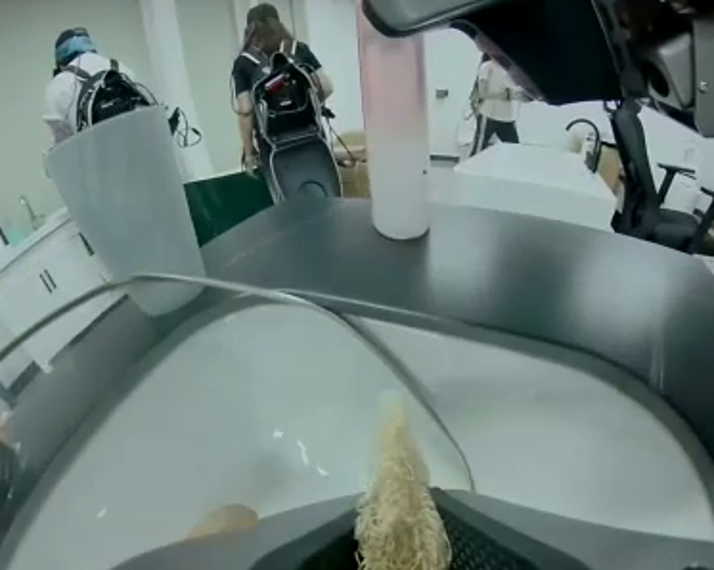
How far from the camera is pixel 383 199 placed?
218mm

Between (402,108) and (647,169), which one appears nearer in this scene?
(402,108)

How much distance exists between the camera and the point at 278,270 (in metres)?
0.214

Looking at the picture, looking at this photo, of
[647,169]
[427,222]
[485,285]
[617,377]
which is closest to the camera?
[617,377]

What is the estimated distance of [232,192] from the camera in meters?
2.230

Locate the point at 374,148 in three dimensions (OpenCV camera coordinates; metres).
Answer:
(0.010, -0.099, 0.206)

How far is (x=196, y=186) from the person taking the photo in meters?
1.956

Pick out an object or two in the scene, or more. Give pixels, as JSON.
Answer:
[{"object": "scrubber", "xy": [401, 528]}, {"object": "lid", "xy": [177, 425]}]

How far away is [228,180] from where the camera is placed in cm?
215.0

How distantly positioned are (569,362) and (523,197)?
1420 mm

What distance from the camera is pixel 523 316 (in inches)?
5.42

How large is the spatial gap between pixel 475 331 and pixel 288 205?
28.5cm

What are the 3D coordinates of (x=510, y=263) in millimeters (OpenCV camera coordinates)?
(104, -18, 183)

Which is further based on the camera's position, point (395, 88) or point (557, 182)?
point (557, 182)

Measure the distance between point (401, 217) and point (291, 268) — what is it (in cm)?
8.9

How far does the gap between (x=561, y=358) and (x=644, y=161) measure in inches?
67.16

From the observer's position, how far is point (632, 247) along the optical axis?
0.620ft

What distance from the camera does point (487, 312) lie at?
144mm
